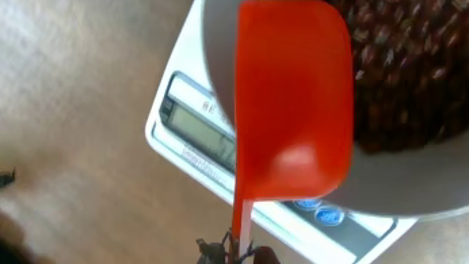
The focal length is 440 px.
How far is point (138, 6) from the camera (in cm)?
26.1
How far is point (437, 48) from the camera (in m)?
0.164
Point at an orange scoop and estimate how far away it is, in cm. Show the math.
Pixel: (294, 64)
Opposite edges: (236, 127), (351, 130)
Size in pixels = √((351 − 236)² + (130 − 127)²) = 115 px
True size ≈ 2.5 cm
Distance from the camera = focal length × true size / size in pixels = 440 × 2.5 / 115 = 9.6 cm
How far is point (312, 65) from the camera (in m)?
0.092
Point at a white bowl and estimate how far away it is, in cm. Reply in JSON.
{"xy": [438, 180], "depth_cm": 15.3}
